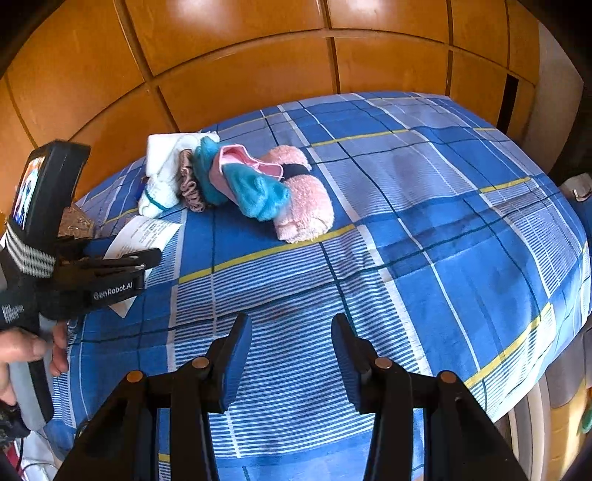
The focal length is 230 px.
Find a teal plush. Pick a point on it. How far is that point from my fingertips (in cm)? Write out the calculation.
Where the fingertips would meet: at (293, 321), depth ≈ 12.9 cm
Teal plush: at (259, 194), depth ≈ 14.9 cm
Forward = object depth - fingertip depth = 14.9 - 12.9 = 2.0 cm
Right of the fingertips ≈ -2.2 cm
Down from the fingertips ≈ -8.0 cm
Straight-line distance = sqrt(forward^2 + right^2 + down^2) = sqrt(2.0^2 + (-2.2)^2 + (-8.0)^2) = 8.5 cm
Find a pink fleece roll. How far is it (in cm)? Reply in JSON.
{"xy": [307, 218], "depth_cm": 16.7}
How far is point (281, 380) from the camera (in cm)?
13.1
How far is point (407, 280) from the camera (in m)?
0.153
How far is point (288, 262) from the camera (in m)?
0.182
